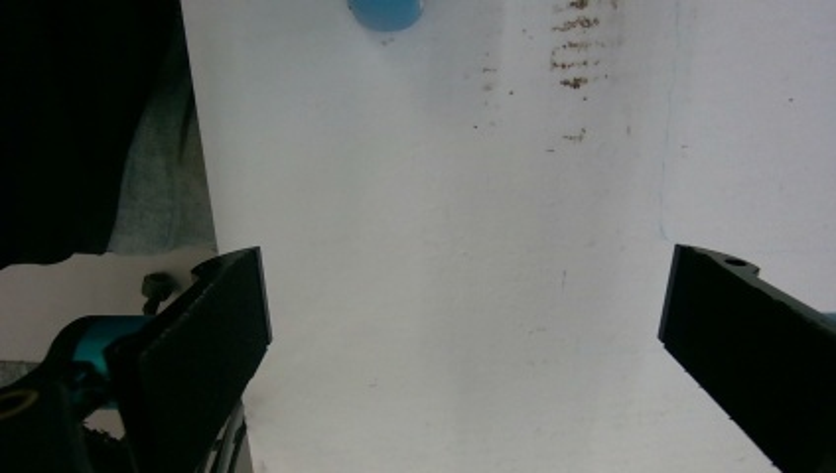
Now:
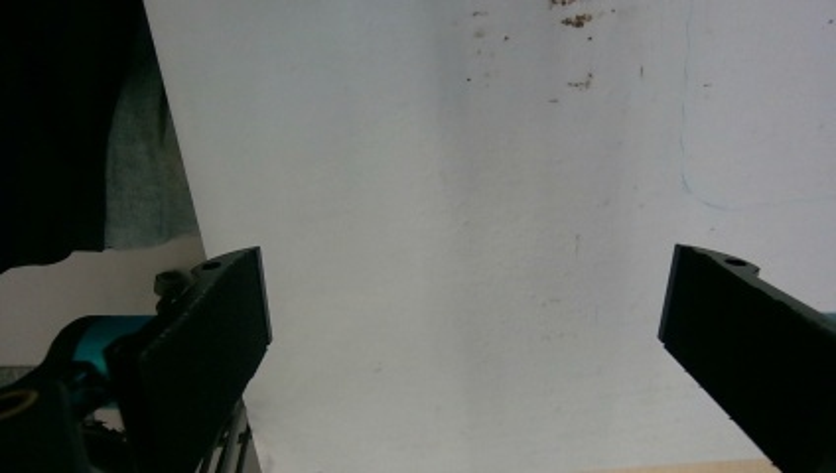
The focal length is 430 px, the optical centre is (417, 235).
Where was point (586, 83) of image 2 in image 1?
[579, 137]
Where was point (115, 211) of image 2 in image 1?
[127, 219]
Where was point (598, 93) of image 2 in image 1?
[589, 146]
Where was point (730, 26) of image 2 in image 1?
[706, 97]
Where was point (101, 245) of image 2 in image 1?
[103, 249]
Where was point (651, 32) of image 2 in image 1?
[638, 97]
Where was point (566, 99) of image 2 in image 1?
[561, 150]
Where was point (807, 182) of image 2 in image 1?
[768, 236]
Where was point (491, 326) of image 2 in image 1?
[482, 349]
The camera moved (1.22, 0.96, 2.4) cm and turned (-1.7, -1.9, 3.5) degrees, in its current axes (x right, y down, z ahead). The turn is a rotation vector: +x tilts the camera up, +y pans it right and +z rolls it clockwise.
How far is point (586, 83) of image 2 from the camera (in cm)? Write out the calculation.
Same point in image 1: (579, 137)
Lens distortion: small
Without the rotation = (579, 137) rotated by (1.7, 1.9, -3.5) degrees = (590, 112)
Disparity in y = 112 − 83 = 29 px
Pixels from centre = 112 − 235 = -123 px
Depth = (focal length × move down − pixels from centre × move ahead) ÷ disparity = (430 × 0.96 − (-123) × 2.4) ÷ 29 = (412.8 − (-295.2)) ÷ 29 = 708 ÷ 29 = 24.4 cm
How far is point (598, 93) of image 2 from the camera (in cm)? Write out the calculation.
Same point in image 1: (589, 146)
Lens distortion: small
Without the rotation = (589, 146) rotated by (1.7, 1.9, -3.5) degrees = (601, 120)
Disparity in y = 120 − 93 = 27 px
Pixels from centre = 120 − 235 = -115 px
Depth = (focal length × move down − pixels from centre × move ahead) ÷ disparity = (430 × 0.96 − (-115) × 2.4) ÷ 27 = (412.8 − (-276)) ÷ 27 = 688.8 ÷ 27 = 25.5 cm
